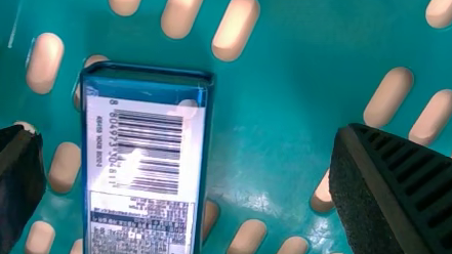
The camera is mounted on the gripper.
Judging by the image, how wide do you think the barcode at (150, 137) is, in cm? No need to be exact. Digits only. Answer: 2
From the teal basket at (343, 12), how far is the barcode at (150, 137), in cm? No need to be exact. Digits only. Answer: 7
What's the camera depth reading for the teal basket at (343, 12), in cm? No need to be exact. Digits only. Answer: 13
